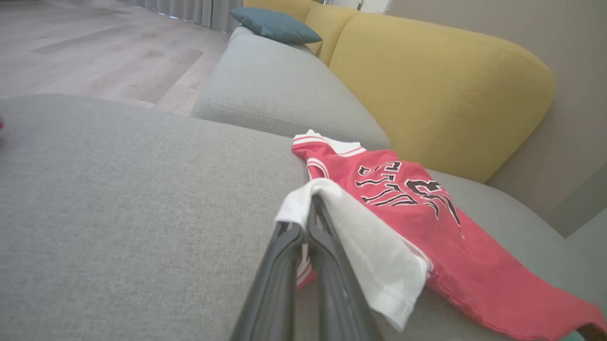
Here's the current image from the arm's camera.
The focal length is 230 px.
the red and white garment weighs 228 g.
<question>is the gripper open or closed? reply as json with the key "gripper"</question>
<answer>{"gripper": "closed"}</answer>
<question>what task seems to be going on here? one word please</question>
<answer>folding</answer>
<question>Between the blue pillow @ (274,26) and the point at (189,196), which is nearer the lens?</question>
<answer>point at (189,196)</answer>
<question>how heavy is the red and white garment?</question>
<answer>228 g</answer>
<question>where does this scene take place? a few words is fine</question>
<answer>on a grey sofa seat</answer>
